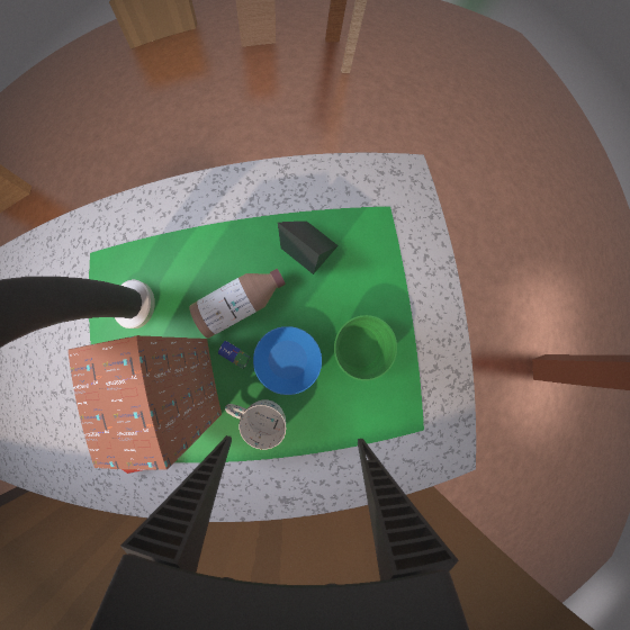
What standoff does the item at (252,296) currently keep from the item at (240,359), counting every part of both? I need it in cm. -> about 1.7 cm
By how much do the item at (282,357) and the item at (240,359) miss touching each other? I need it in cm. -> about 1.2 cm
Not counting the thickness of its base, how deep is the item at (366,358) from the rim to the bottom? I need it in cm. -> about 5.1 cm
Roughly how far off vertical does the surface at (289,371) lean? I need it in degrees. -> about 89 deg
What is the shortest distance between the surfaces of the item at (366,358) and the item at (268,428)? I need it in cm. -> about 11.5 cm
